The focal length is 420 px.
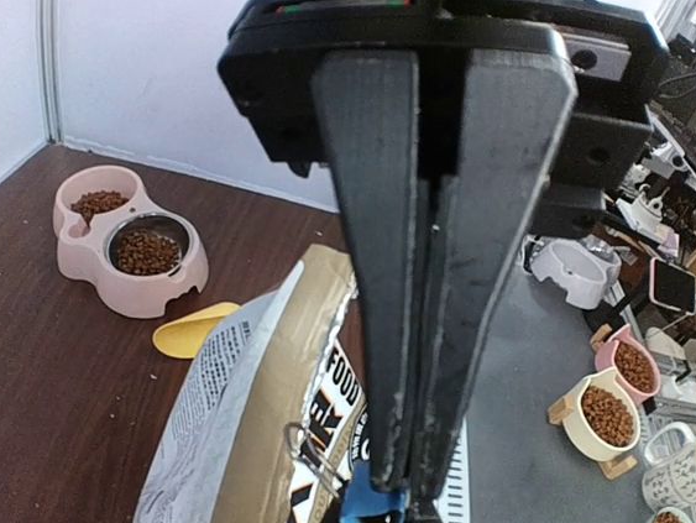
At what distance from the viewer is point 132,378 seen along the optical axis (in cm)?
41.3

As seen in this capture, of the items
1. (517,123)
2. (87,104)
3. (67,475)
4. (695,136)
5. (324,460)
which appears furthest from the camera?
(87,104)

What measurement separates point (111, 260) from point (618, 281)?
1.026 metres

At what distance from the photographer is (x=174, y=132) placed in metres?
0.722

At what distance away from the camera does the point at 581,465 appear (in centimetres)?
45.8

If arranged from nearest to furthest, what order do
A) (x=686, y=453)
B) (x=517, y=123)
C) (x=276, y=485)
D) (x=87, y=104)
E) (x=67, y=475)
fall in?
(x=517, y=123) < (x=276, y=485) < (x=67, y=475) < (x=686, y=453) < (x=87, y=104)

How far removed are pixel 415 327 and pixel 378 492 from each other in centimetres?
3.1

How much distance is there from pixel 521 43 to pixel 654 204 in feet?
4.352

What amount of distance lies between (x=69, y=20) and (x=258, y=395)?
81.7 centimetres

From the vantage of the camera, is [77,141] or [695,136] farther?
[77,141]

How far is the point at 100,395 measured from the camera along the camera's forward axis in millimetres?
386

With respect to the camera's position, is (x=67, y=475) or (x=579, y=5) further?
(x=67, y=475)

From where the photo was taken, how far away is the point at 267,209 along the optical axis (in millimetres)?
690

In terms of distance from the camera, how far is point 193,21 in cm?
58.5

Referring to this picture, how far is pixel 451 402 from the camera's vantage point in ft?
0.203

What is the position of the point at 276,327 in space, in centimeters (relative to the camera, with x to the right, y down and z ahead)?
(-3.2, 2.9, 18.4)

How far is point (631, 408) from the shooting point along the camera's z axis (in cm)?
48.6

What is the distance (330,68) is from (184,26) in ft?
2.272

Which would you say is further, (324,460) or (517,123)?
(324,460)

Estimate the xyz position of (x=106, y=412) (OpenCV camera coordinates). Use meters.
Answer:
(-0.262, 0.156, 0.376)

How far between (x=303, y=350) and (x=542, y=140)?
0.481ft

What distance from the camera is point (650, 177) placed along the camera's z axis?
1.008m

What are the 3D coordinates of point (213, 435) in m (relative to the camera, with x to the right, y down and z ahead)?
(-0.053, 0.066, 0.145)
